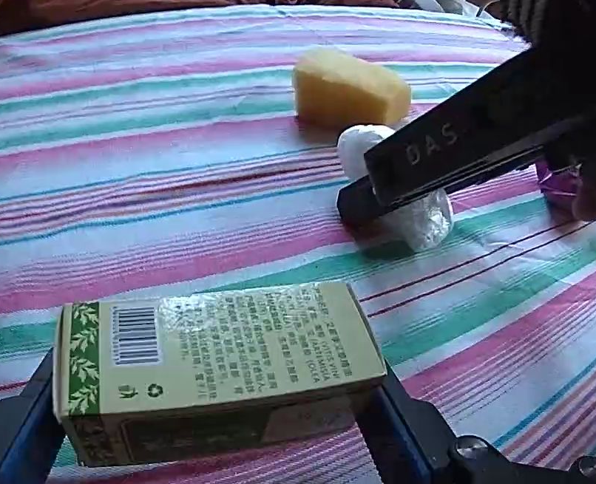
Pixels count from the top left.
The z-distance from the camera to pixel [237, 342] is 0.095 metres.
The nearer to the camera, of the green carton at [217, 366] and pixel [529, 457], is the green carton at [217, 366].
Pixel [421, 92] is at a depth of 0.346 metres.
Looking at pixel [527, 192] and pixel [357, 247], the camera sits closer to pixel [357, 247].
